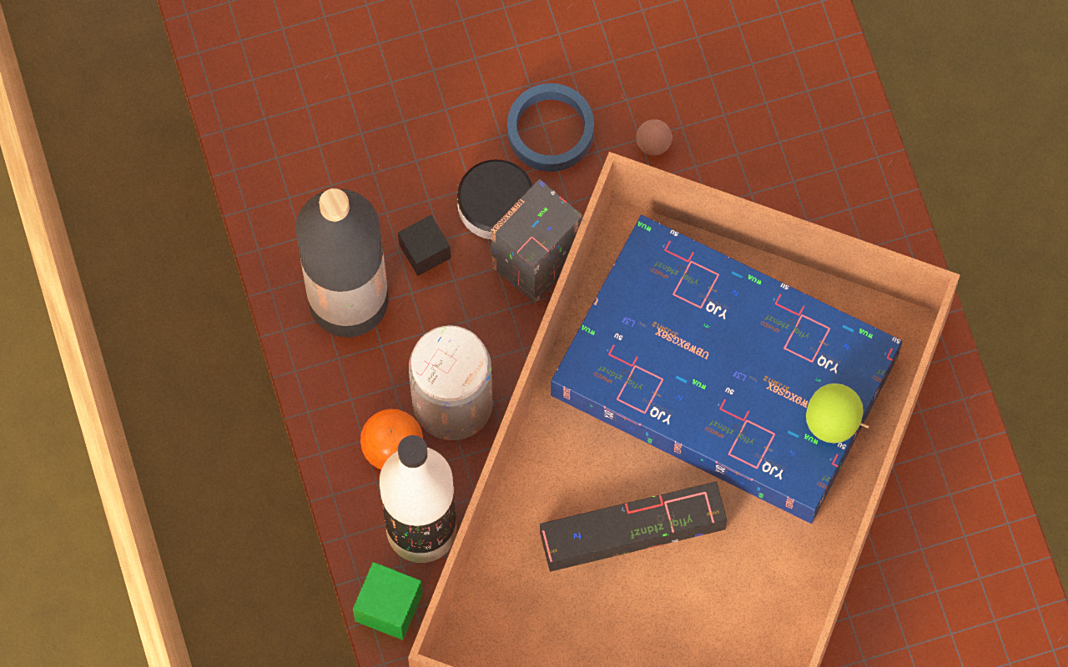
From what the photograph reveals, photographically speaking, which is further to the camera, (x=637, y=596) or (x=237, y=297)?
(x=237, y=297)

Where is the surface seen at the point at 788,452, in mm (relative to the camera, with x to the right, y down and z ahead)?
(273, 127, 4373)

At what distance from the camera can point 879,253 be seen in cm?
437.8

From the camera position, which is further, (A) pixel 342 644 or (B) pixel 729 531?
(A) pixel 342 644

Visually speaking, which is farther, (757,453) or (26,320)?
(26,320)

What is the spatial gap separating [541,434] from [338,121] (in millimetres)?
431

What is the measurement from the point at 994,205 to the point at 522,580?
1.301 metres

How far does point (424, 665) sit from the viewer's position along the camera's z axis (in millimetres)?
4248

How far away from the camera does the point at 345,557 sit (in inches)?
173.22

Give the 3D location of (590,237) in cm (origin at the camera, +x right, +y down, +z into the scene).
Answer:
(6.1, -10.5, 445.4)

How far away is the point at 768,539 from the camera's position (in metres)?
4.401

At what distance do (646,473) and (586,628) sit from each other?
184 mm

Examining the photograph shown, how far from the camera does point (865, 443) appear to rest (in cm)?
443.4

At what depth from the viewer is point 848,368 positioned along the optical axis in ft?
14.444

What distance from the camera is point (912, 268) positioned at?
14.376 ft

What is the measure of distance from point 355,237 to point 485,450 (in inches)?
12.98

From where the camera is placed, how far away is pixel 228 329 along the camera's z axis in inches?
212.28
